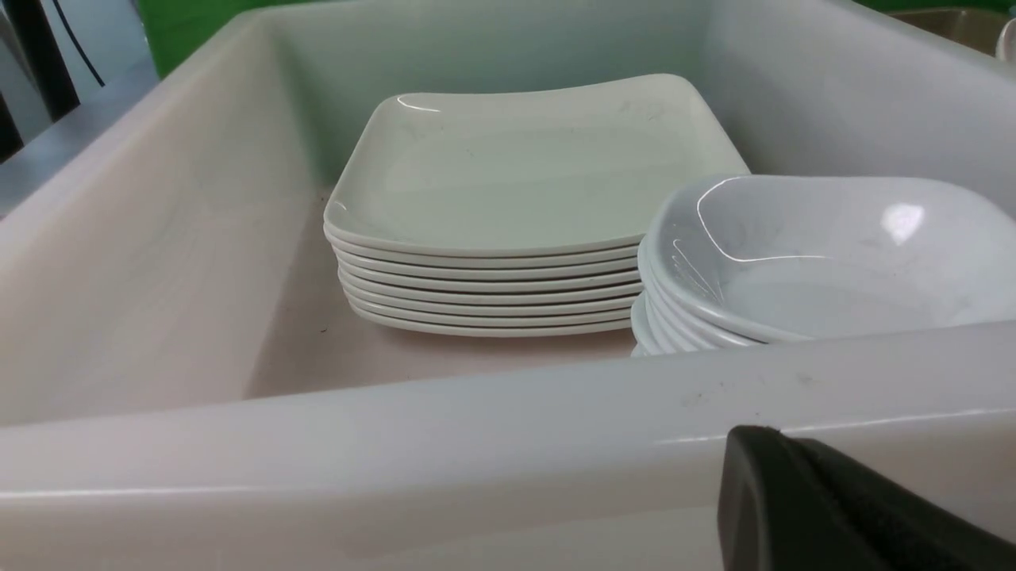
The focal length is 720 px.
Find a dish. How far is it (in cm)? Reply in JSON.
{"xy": [559, 163], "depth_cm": 46.7}
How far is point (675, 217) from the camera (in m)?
0.282
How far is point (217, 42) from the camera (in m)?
0.468
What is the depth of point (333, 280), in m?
0.474
